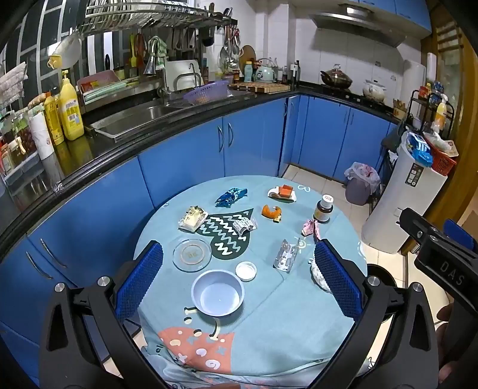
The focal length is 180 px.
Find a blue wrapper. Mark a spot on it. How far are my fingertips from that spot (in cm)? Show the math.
Where the fingertips would meet: pixel (237, 240), depth ~ 13.1 cm
Blue wrapper: pixel (233, 195), depth ~ 50.3 cm
Forward = object depth - fingertip depth = 50.3 - 13.1 = 37.2 cm
Right of the fingertips ~ -1.4 cm
Down from the fingertips ~ -2.8 cm
Straight-line distance = sqrt(forward**2 + right**2 + down**2) = sqrt(37.2**2 + (-1.4)**2 + (-2.8)**2) = 37.3 cm
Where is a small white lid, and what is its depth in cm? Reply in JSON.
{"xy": [246, 270], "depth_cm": 34.4}
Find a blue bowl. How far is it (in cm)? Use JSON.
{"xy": [218, 291], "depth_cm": 30.0}
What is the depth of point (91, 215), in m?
0.35
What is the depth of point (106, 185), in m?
0.37
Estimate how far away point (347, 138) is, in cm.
134.8
